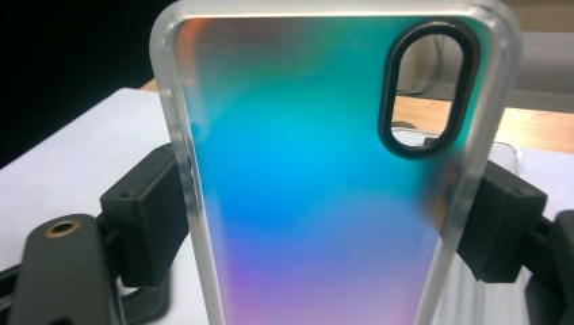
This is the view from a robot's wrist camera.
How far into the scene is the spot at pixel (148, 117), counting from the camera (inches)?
Estimated at 19.9 in.
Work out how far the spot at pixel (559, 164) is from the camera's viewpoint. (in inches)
I'd estimate 11.4 in.
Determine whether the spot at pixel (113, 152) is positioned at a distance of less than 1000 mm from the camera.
Yep.
